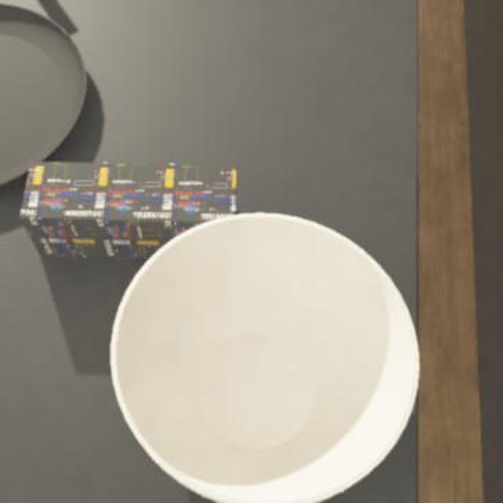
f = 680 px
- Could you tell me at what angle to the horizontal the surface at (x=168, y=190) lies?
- about 0 degrees
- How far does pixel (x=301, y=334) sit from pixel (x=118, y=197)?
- about 17.3 centimeters
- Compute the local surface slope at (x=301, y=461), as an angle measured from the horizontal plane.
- about 47 degrees
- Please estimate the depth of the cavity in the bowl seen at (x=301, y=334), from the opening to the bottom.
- about 9.8 centimeters
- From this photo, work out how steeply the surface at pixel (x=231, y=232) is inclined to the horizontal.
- about 86 degrees
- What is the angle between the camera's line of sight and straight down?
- about 27 degrees
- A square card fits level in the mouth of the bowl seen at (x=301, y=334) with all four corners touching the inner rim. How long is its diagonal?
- about 18.2 centimeters
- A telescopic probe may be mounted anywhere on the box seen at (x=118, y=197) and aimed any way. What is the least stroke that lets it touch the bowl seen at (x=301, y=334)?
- about 1.6 centimeters
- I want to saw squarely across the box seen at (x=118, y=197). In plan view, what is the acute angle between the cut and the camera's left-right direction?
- about 86 degrees
